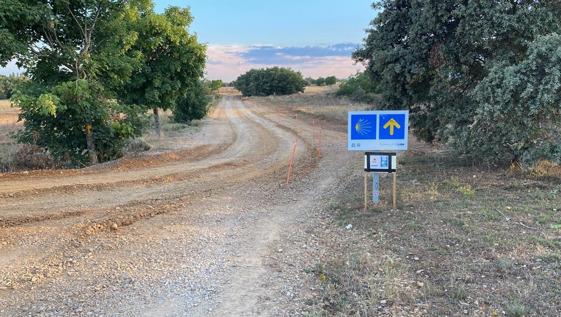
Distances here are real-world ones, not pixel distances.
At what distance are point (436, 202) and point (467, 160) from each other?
409 centimetres

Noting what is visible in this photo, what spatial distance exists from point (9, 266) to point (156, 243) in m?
1.88

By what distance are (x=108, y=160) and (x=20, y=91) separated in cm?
411

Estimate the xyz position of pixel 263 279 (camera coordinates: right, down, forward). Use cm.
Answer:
(-21, 151, 442)

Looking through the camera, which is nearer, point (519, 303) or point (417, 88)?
point (519, 303)

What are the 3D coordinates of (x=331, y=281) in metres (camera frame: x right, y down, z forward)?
(0.62, 1.50, 4.32)

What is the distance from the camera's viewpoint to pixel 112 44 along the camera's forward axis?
11398 mm

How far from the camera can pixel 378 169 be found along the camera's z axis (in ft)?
22.0

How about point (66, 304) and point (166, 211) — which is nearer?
point (66, 304)

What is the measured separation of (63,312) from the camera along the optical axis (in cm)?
375

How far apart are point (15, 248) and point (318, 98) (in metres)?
53.2

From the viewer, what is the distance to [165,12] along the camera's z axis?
627 inches

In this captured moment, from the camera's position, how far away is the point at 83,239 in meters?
5.64

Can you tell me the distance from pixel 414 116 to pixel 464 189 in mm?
3558

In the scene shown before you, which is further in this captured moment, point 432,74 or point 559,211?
point 432,74

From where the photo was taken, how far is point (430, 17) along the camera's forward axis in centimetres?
859

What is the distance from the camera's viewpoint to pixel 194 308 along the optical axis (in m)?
3.82

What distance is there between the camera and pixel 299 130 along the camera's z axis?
2238 centimetres

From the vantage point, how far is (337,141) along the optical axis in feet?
55.8

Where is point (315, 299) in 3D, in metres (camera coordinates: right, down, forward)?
(0.39, 1.56, 3.94)

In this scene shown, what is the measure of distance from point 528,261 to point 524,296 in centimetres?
94

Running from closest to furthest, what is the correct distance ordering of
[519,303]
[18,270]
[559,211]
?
[519,303] → [18,270] → [559,211]

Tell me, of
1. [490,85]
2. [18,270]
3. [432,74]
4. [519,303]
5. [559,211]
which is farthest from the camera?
[432,74]
